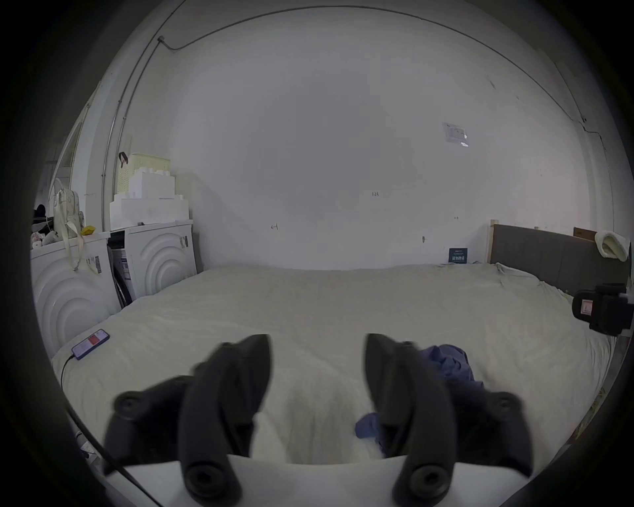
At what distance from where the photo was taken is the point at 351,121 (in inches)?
39.88

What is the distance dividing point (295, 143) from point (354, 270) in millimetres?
898

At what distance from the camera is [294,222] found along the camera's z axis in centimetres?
117.8

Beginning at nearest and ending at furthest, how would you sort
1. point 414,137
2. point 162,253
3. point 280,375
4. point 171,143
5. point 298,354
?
1. point 280,375
2. point 298,354
3. point 162,253
4. point 414,137
5. point 171,143

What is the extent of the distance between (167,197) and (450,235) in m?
1.908

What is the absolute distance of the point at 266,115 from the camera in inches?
41.08

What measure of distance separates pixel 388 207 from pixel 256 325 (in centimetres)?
100.2

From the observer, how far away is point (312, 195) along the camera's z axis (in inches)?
44.70

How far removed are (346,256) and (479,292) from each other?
2.615ft

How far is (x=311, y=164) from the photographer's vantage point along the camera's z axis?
1.097m

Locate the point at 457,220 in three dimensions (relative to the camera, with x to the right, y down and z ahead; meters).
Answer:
(0.982, -0.237, 1.068)

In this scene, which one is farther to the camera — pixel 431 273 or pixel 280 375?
pixel 431 273

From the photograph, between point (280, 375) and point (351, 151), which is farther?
point (351, 151)

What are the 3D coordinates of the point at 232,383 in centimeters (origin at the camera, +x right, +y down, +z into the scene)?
(-3.7, 5.6, 6.3)

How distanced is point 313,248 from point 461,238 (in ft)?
3.496

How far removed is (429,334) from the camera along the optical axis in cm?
42.9

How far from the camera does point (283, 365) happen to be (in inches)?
14.20

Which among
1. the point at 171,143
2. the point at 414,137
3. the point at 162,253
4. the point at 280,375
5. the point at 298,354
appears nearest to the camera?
the point at 280,375

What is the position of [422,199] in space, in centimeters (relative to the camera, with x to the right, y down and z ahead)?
(69.0, -35.7, 107.2)

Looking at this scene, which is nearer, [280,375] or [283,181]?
[280,375]

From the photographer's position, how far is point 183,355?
340mm

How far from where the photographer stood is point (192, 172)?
46.04 inches

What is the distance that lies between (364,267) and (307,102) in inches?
47.34
